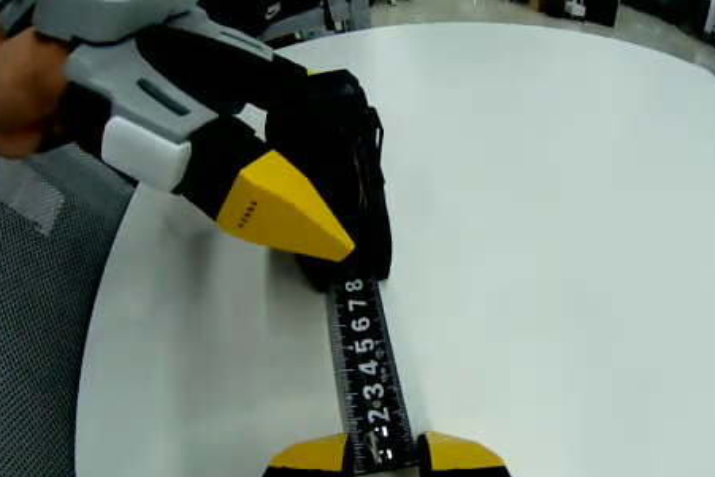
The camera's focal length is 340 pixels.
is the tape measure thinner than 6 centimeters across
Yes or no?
yes
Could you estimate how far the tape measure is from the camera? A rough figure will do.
12 centimeters
